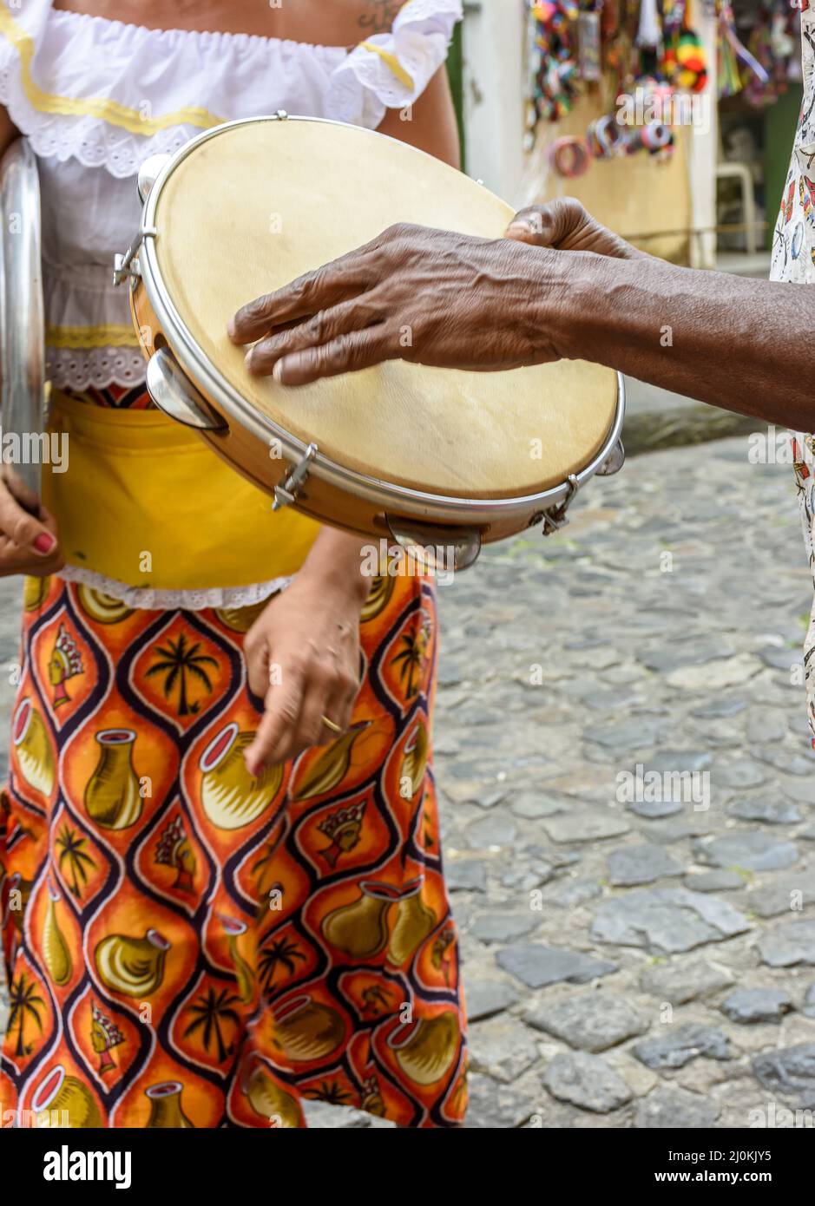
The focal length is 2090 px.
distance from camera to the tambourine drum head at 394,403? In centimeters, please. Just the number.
107.7
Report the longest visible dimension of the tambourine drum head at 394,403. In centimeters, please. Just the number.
26.0
